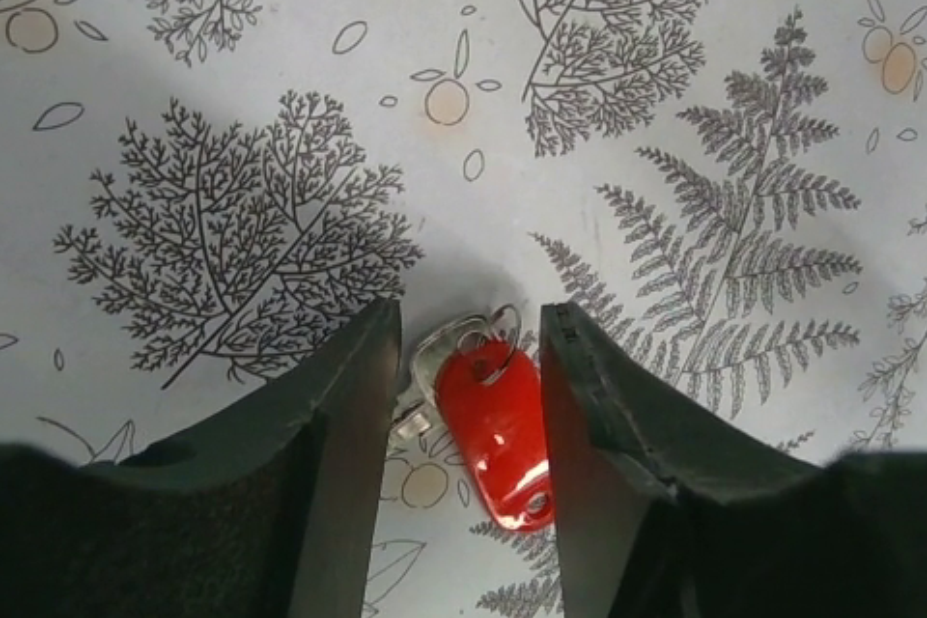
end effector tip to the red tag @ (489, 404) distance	0.8 inches.
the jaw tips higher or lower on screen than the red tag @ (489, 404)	Higher.
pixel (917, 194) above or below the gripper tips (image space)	Above.
